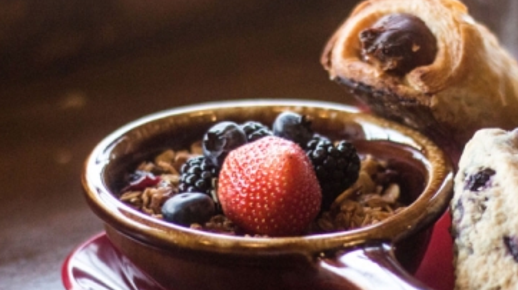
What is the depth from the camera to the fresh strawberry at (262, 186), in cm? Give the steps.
Edge pixels: (216, 190), (321, 190)
Actual span across the line of sight ≈ 3.3 cm
Apparent span = 321 - 216 = 105 px
Focal length ≈ 1780 px
Distance = focal length · actual span / apparent span = 1780 · 3.3 / 105 = 55.9 cm
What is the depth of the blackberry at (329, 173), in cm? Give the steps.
Edge pixels: (311, 139), (330, 207)
Actual span across the line of sight ≈ 2.3 cm
Apparent span = √((330 - 311)² + (207 - 139)²) = 71 px
Distance = focal length · actual span / apparent span = 1780 · 2.3 / 71 = 57.7 cm
